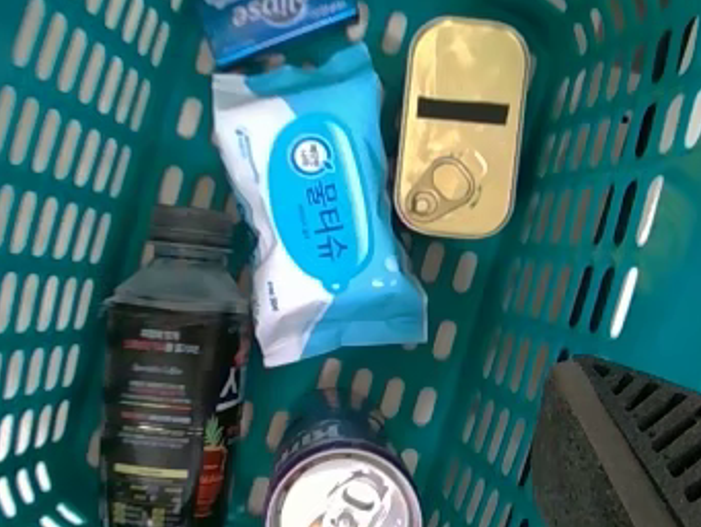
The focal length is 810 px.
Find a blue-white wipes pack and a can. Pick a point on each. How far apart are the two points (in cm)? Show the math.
Blue-white wipes pack: at (299, 145), depth ≈ 36.8 cm
Can: at (340, 507), depth ≈ 27.7 cm
Offset in the image plane ≈ 14.4 cm
Depth offset = 36.8 - 27.7 = 9.1 cm
Total distance = sqrt(offset in the image plane^2 + depth offset^2) = sqrt(14.4^2 + 9.1^2) = 17.0 cm
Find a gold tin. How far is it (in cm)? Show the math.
Position in the image: (469, 64)
Opposite edges: (451, 237), (474, 18)
Apparent size = sqrt((474 - 451)^2 + (237 - 18)^2) = 220 px
Physical size ≈ 10.0 cm
Distance = focal length * physical size / apparent size = 810 * 10.0 / 220 = 36.8 cm
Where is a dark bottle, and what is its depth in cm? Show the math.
Position in the image: (175, 320)
Opposite edges: (106, 377), (241, 384)
Apparent size = sqrt((241 - 106)^2 + (384 - 377)^2) = 135 px
Physical size ≈ 6.2 cm
Distance = focal length * physical size / apparent size = 810 * 6.2 / 135 = 37.2 cm
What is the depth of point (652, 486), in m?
0.088
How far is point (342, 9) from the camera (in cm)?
39.4
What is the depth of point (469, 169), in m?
0.374
